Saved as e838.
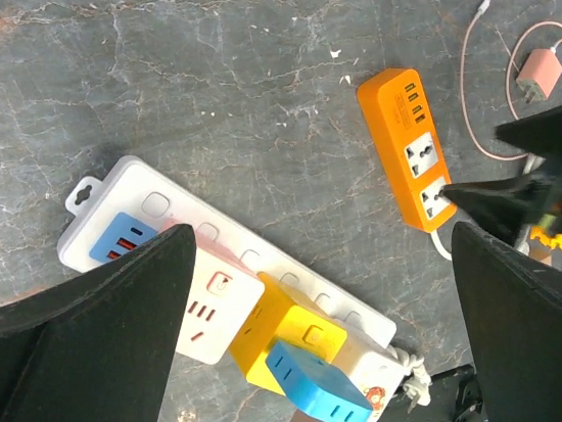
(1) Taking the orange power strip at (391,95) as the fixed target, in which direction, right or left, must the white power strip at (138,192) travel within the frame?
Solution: right
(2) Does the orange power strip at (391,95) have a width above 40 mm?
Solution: yep
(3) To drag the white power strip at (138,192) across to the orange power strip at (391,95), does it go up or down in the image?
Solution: up
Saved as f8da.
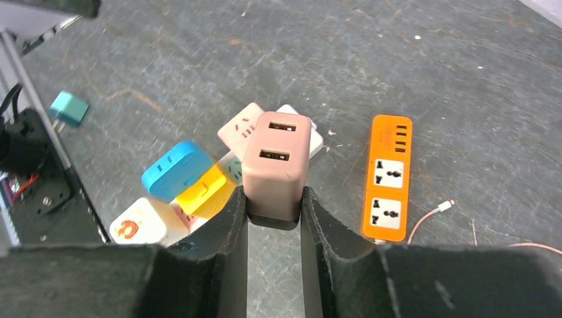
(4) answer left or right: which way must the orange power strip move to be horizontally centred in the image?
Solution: left
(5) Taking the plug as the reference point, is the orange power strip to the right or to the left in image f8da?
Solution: right
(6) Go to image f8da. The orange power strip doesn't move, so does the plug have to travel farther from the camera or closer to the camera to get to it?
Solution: farther
